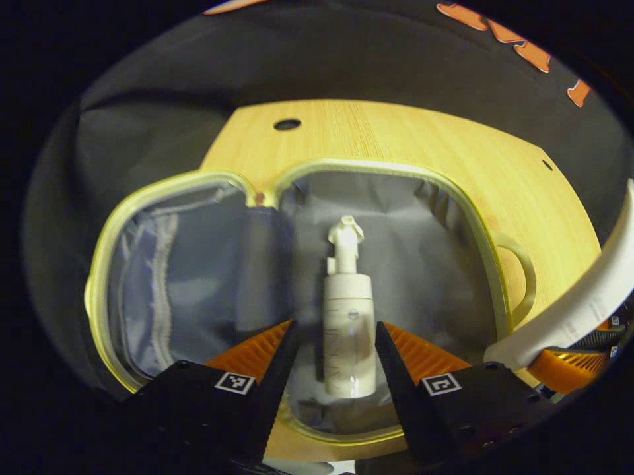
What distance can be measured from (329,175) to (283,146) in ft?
0.591

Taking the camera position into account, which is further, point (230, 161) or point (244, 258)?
point (230, 161)

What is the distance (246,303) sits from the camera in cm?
16.0

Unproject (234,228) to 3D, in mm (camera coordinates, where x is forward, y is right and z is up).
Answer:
(209, -87, 11)

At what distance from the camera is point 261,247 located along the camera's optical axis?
0.186 meters

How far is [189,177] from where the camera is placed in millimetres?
221

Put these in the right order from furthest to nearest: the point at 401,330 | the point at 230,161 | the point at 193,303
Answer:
1. the point at 230,161
2. the point at 193,303
3. the point at 401,330

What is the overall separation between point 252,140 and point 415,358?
44.9 centimetres

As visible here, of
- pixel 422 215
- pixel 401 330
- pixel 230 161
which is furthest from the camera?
pixel 230 161

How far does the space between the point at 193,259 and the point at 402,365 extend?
0.221 m

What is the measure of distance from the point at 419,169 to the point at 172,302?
1.050ft

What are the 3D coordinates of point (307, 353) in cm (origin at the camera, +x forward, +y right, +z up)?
(17.4, -1.2, -12.6)

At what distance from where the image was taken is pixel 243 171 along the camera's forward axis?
1.074ft

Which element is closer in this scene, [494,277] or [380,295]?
[494,277]

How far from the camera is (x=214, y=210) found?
0.229m

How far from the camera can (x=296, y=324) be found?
0.475 ft

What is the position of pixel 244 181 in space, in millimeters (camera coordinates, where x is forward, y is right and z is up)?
(225, -84, 72)

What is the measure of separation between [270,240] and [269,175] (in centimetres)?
17.3

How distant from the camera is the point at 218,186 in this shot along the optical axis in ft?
0.767

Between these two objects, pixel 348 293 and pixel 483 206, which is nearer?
pixel 348 293

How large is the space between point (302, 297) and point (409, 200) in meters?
0.182

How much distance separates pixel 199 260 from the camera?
0.202m

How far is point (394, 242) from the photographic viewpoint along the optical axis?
0.797 ft
